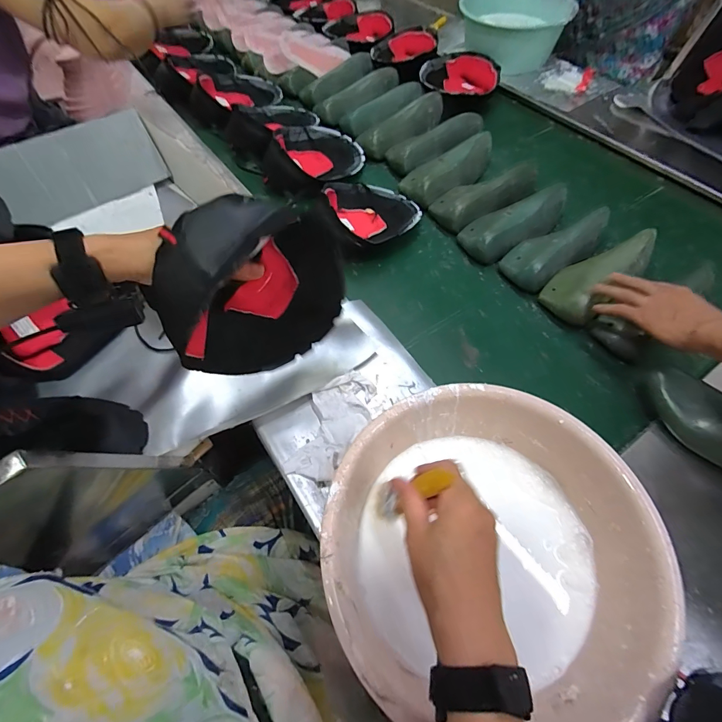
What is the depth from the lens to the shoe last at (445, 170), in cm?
84.6
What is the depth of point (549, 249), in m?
0.685
